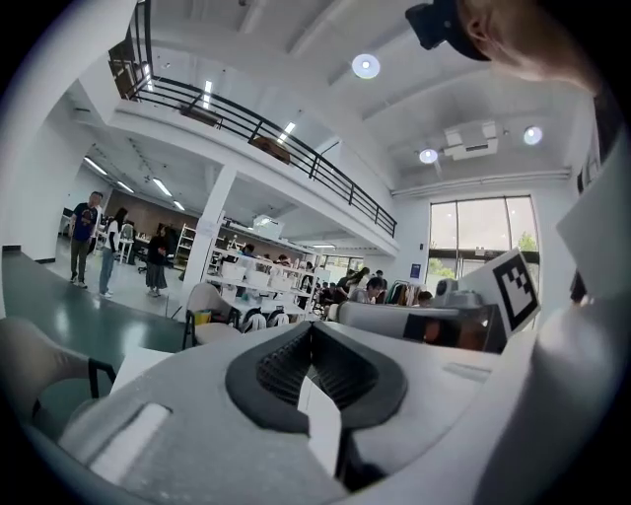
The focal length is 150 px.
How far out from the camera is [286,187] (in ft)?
7.76

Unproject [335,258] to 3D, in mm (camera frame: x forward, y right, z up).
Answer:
(6463, 941, -356)

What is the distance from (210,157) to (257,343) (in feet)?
8.25

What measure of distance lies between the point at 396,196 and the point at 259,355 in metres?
6.26

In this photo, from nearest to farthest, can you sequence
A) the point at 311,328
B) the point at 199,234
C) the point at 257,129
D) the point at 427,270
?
the point at 311,328 → the point at 199,234 → the point at 257,129 → the point at 427,270

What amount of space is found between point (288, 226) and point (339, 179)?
1986 mm

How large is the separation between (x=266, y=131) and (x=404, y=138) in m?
3.97

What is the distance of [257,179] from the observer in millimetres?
2077

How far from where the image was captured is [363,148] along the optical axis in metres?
3.75

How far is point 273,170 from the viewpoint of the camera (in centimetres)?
219.2

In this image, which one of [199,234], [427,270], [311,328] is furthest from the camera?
[427,270]

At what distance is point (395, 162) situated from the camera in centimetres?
449.4

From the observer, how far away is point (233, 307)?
133.7 centimetres

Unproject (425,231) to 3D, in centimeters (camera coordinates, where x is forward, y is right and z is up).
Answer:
(427.3, 370.4, 65.2)

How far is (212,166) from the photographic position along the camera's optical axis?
1871 millimetres

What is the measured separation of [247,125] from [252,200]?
156.1 cm

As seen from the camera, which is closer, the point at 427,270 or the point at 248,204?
the point at 248,204

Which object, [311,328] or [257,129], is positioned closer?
[311,328]

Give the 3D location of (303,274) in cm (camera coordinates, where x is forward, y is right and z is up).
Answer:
(305.5, -22.9, -49.7)

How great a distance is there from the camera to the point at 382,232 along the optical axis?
4035 millimetres

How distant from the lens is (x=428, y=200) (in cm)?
439.9

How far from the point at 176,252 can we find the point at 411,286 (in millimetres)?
7686

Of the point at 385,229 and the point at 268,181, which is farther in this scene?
the point at 385,229
